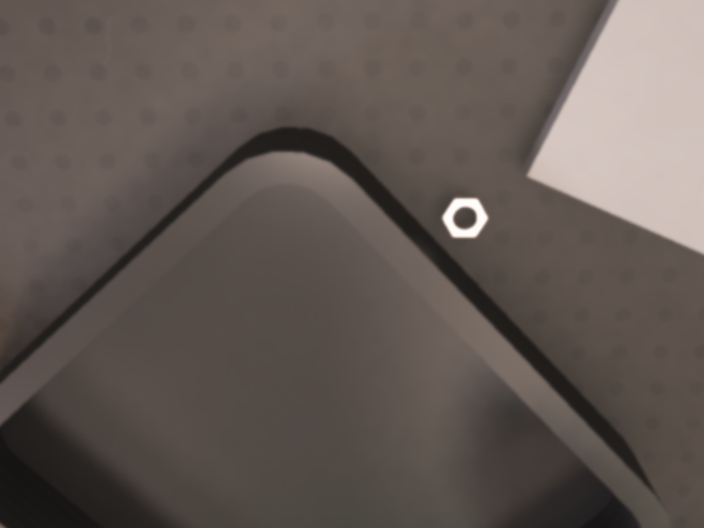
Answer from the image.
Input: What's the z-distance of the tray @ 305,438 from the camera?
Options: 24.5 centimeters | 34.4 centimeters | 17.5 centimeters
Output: 24.5 centimeters
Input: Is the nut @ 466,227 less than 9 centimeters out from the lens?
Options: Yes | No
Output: No
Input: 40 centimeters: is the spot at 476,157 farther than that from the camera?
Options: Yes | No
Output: No
